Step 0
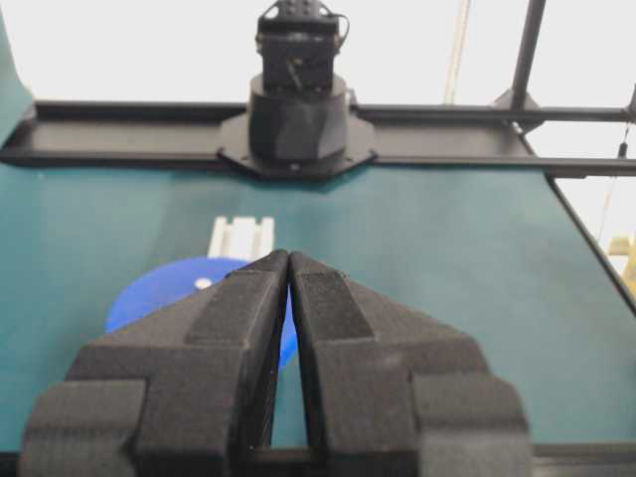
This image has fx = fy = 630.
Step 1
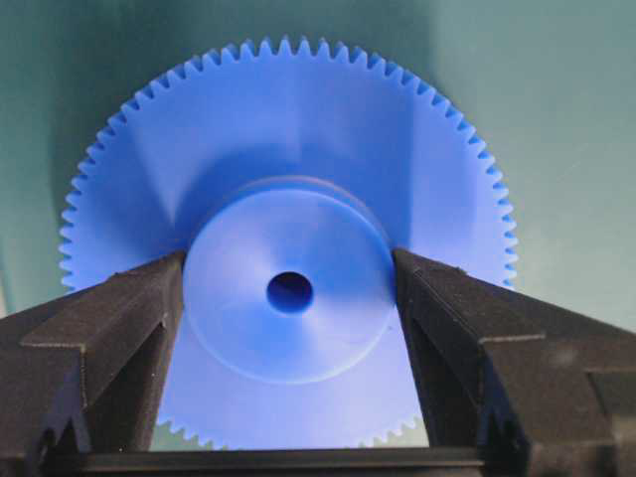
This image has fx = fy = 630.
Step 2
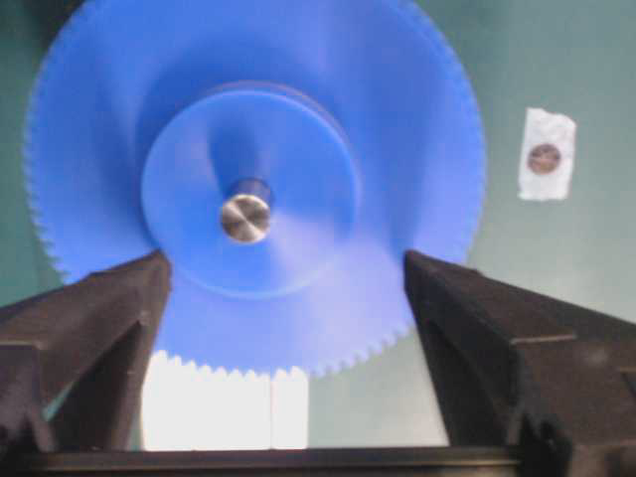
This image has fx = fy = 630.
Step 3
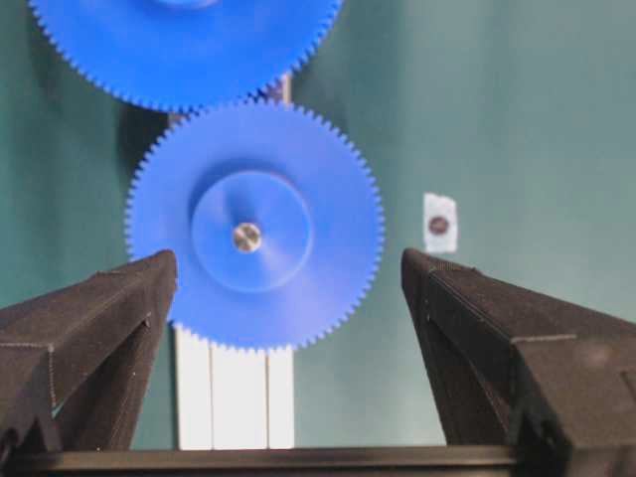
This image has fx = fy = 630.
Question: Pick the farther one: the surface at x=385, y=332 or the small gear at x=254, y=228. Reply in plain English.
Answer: Depth comparison of the surface at x=385, y=332 and the small gear at x=254, y=228: the farther is the surface at x=385, y=332.

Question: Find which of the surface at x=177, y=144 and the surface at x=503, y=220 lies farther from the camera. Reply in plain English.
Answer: Measured from the camera, the farther of the surface at x=177, y=144 and the surface at x=503, y=220 is the surface at x=503, y=220.

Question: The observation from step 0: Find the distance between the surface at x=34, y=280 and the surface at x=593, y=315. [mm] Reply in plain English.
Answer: The segment joining the surface at x=34, y=280 and the surface at x=593, y=315 has a length of 507 mm.

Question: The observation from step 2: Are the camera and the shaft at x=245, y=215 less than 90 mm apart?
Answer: No.

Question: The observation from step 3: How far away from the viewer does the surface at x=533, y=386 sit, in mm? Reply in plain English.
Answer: The surface at x=533, y=386 has a depth from the camera of 89 mm.

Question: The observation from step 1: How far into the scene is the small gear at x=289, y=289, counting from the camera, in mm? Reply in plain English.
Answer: From where the picture was taken, the small gear at x=289, y=289 is about 172 mm away.

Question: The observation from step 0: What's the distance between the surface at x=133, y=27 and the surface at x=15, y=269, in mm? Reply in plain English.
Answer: The real-world distance between the surface at x=133, y=27 and the surface at x=15, y=269 is approximately 631 mm.

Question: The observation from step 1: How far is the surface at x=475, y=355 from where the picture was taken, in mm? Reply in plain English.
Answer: The depth of the surface at x=475, y=355 is 100 mm.

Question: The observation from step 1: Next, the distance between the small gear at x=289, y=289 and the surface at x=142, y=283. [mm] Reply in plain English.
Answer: As the crow flies, the small gear at x=289, y=289 to the surface at x=142, y=283 is 49 mm.

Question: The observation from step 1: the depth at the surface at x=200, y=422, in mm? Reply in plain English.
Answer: The camera sees the surface at x=200, y=422 at a depth of 184 mm.

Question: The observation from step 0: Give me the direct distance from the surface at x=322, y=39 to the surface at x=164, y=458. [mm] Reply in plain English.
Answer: Measured in 3D, the distance from the surface at x=322, y=39 to the surface at x=164, y=458 is 668 mm.

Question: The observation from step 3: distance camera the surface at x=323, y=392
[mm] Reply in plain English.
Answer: The surface at x=323, y=392 lies at roughly 342 mm from the camera.

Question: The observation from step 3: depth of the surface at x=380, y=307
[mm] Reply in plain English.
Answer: The depth at the surface at x=380, y=307 is 337 mm.

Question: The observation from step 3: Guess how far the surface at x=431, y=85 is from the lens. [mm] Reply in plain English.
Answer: Judging by eye, the surface at x=431, y=85 is 324 mm from the camera.

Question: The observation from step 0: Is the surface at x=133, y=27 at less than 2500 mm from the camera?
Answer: Yes.

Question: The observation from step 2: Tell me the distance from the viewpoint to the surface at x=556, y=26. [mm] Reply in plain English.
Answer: The depth at the surface at x=556, y=26 is 196 mm.

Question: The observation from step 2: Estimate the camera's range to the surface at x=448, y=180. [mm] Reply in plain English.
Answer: The surface at x=448, y=180 sits 159 mm from the camera.

